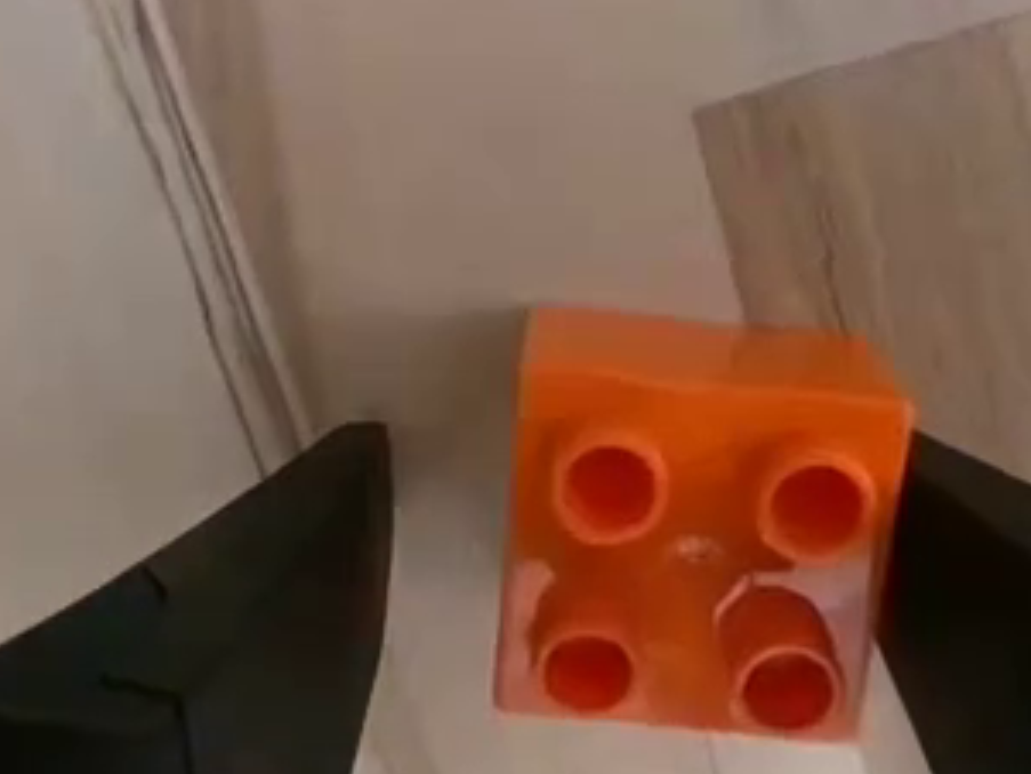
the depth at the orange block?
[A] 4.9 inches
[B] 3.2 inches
[B] 3.2 inches
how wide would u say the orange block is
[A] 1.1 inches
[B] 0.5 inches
[A] 1.1 inches
